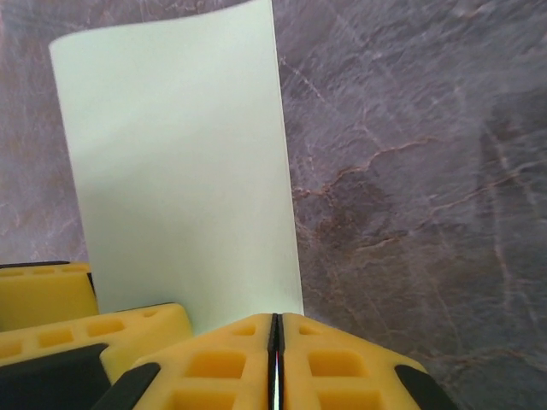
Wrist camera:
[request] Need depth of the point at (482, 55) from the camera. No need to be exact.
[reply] 7 cm.
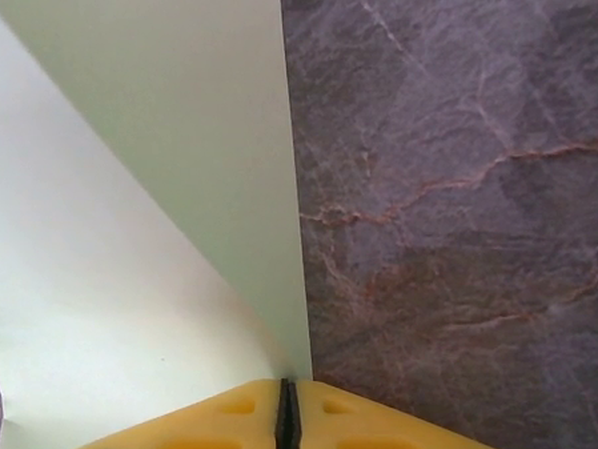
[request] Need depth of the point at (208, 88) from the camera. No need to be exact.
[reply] 9 cm.
